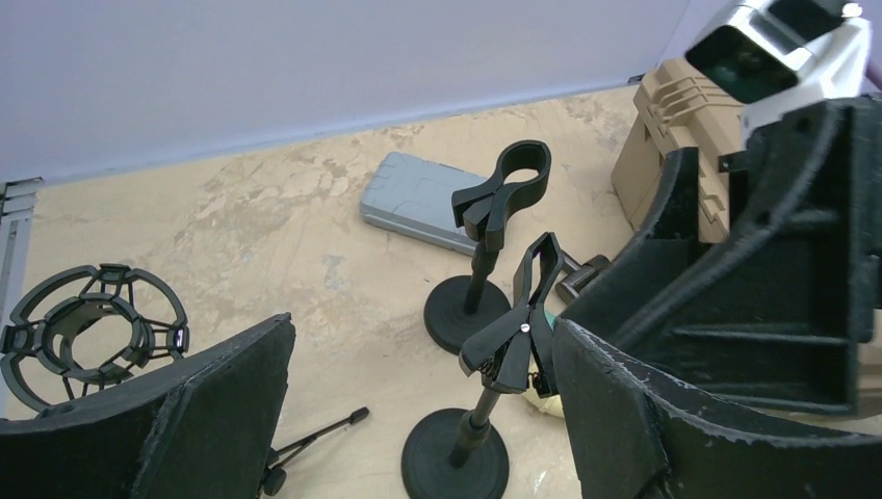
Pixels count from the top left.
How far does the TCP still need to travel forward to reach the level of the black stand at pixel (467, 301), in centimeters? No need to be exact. 23 centimeters
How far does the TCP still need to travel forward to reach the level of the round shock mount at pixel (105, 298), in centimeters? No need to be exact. 8 centimeters
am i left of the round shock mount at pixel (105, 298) no
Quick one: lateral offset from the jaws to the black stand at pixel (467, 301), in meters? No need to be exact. 0.03 meters to the right
